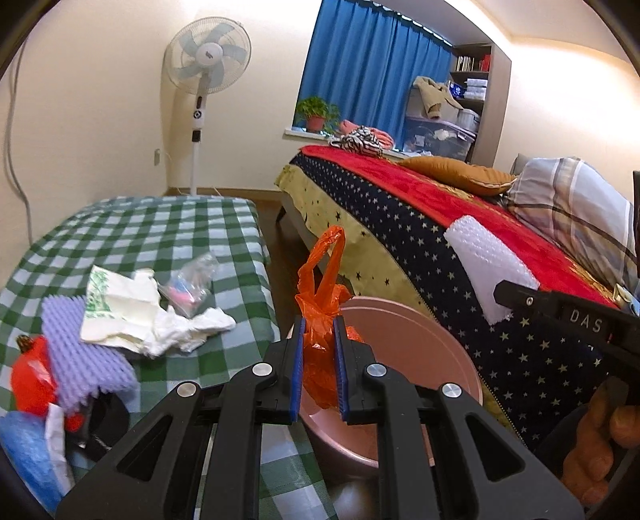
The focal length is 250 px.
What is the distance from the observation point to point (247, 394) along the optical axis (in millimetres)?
62

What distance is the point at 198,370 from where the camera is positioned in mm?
185

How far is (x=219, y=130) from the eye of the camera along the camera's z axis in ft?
4.109

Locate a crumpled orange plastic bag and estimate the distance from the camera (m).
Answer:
(324, 303), 0.132 m

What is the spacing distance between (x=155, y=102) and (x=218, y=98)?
1.470 feet

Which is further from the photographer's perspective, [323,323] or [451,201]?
[451,201]

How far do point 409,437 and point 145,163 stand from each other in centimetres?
125.9

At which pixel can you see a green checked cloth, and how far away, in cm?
[152,231], 37.5 cm

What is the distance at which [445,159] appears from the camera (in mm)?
814

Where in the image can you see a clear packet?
[188, 280]

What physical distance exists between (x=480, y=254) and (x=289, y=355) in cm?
15.9

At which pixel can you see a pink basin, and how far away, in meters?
(431,339), 0.327 meters

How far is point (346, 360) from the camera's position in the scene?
0.083 meters

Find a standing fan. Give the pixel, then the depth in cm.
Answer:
(199,80), 87.6 cm

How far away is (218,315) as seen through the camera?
23.3 cm

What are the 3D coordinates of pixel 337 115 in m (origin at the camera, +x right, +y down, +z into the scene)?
(0.141, -1.166, 1.724)

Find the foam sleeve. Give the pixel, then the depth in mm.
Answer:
(484, 260), 159 mm

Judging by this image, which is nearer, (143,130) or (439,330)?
(439,330)

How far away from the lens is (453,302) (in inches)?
12.23

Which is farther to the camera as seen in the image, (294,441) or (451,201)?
(451,201)

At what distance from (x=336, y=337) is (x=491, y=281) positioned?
137mm

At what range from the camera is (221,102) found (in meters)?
1.156

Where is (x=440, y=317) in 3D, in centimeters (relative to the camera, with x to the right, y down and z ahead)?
(17.9, 8.4, 33.0)
